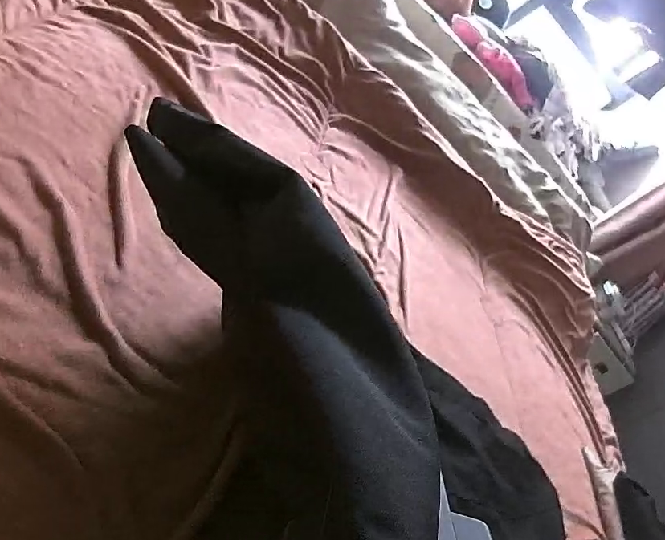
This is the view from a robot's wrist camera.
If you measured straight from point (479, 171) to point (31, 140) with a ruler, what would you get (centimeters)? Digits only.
101.4
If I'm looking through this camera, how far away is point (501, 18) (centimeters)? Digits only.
197.9
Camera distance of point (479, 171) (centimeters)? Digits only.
114.3
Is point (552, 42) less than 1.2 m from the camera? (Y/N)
N.
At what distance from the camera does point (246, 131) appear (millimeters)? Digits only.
588
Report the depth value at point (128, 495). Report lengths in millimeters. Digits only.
229
